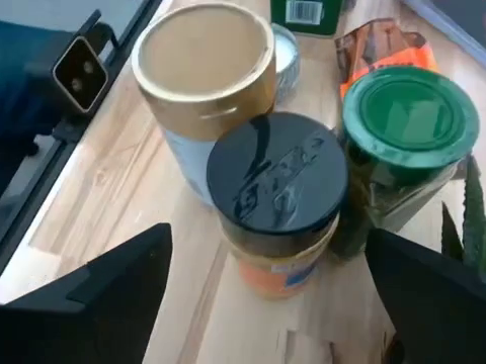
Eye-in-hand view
1. Approaching the tan-lidded gold jar at pixel column 204, row 51 to sweep it over to the orange taco-mix packet at pixel column 377, row 47: come at it from the right or left, in camera terms?
left
2. If a point cloud filter discards everything nearer than a cutoff distance, which of the tan-lidded gold jar at pixel column 204, row 51 or the orange taco-mix packet at pixel column 377, row 47 could survive while the other is cut?
the orange taco-mix packet
3. First claim: the tan-lidded gold jar at pixel column 204, row 51 is closer to the camera than the orange taco-mix packet at pixel column 377, row 47. Second claim: the orange taco-mix packet at pixel column 377, row 47 is closer to the camera than the tan-lidded gold jar at pixel column 204, row 51. Which should be rejected, the first claim or the second claim?
the second claim
